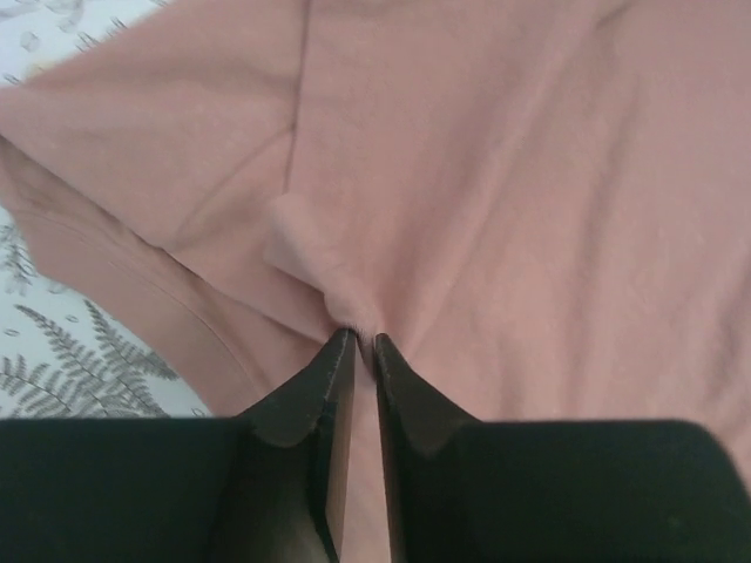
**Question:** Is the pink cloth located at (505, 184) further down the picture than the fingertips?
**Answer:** No.

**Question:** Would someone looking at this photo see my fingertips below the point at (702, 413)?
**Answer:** No.

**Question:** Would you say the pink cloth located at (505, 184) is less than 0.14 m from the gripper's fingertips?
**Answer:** Yes.

